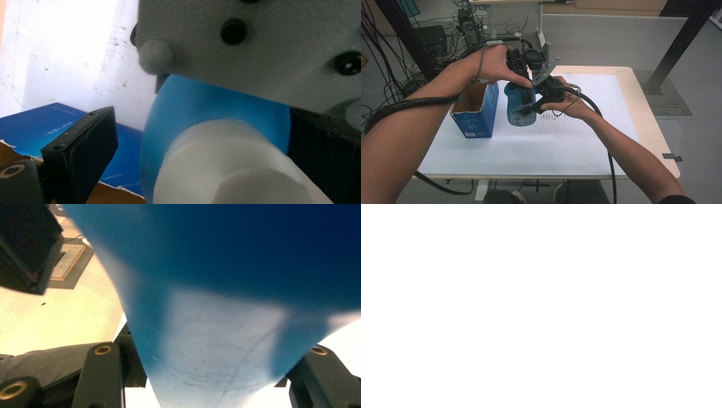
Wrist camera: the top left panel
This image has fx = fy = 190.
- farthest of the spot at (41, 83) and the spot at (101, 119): the spot at (41, 83)
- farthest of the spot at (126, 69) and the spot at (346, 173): the spot at (126, 69)
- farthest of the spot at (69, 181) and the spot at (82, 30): the spot at (82, 30)
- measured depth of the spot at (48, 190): 0.07 meters
